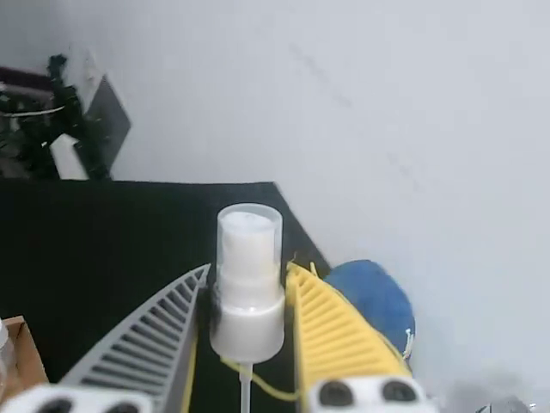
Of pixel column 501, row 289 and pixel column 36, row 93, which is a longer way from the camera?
Farther: pixel column 36, row 93
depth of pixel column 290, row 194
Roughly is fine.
Close to 84 centimeters.
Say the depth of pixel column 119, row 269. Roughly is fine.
Close to 50 centimeters.
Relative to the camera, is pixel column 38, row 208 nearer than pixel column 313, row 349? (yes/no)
No.
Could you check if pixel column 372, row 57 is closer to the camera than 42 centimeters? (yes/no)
No.
